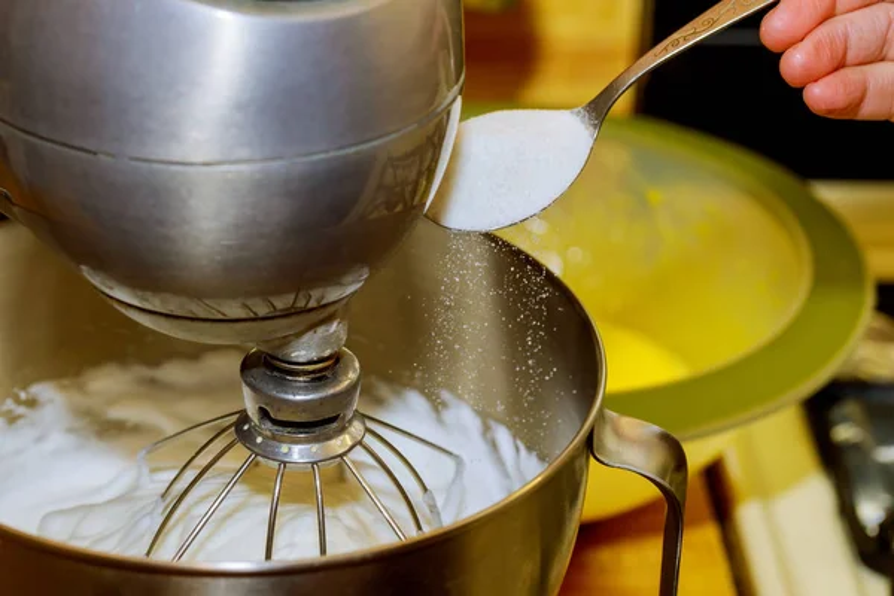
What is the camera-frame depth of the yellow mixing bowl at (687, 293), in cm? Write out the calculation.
Edges: (601, 130), (837, 369)
True size parallel to the image plane ≈ 18.2 cm
Size in the image = √((837 − 601)² + (369 − 130)²) = 336 px
Focal length ≈ 2070 px
Distance from the camera = focal length × true size / size in the image = 2070 × 18.2 / 336 = 112.1 cm
